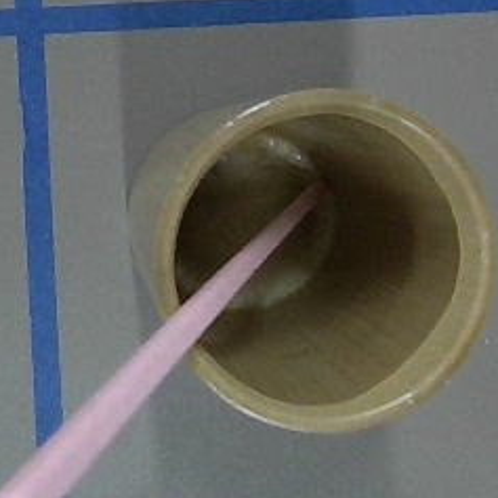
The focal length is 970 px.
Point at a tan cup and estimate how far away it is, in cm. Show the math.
Pixel: (457, 234)
Edges: (253, 105), (393, 415)
Span in pixels = √((393 − 253)² + (415 − 105)²) = 340 px
Real span ≈ 7.9 cm
Distance = focal length × real span ÷ span in pixels = 970 × 7.9 ÷ 340 = 22.5 cm
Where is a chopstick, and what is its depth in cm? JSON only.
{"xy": [137, 391], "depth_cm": 18.7}
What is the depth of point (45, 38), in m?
0.35
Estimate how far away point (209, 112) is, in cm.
34.2
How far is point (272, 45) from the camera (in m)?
0.35
